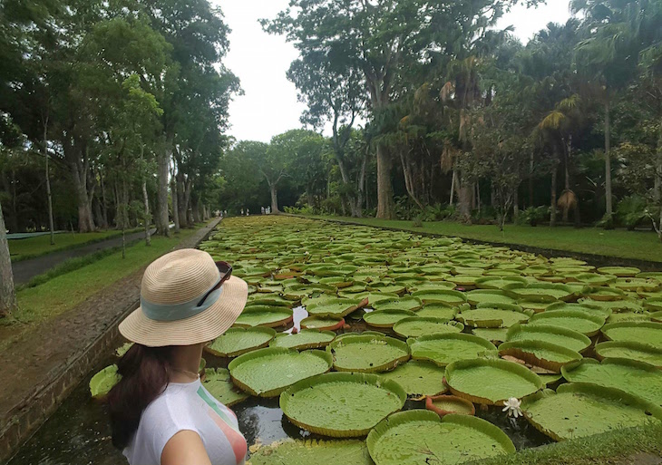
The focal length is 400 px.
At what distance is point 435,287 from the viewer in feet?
16.4

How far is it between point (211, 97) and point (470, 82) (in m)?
10.5

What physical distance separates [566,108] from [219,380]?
44.7 ft

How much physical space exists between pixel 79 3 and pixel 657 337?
45.1ft

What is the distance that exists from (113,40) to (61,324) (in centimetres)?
792

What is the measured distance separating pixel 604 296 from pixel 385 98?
19.2 metres

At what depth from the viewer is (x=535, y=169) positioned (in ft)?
45.5

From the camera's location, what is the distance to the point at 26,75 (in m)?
13.0

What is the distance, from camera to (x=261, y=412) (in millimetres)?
2543

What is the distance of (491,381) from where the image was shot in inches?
103

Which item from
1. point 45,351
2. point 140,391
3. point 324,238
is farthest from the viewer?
point 324,238

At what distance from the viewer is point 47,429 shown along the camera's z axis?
2.44 metres

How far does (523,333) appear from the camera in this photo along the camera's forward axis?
3.43m

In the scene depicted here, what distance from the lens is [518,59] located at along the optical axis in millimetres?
13398

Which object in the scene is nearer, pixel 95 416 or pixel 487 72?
pixel 95 416

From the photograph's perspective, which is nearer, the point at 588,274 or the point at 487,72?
the point at 588,274

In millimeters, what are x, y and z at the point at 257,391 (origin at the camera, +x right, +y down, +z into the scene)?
(-478, 1040, 2621)

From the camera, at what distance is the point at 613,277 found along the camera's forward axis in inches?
202

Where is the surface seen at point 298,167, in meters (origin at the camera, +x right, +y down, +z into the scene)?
(-3.18, -6.46, 39.56)

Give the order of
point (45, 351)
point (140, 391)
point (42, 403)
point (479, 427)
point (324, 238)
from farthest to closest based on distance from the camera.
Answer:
point (324, 238) > point (45, 351) > point (42, 403) > point (479, 427) > point (140, 391)

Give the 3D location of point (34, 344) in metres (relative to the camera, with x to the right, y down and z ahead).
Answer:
(-2.54, 0.97, 3.44)

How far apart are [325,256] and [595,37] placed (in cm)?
970

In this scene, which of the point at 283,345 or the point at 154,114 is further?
the point at 154,114
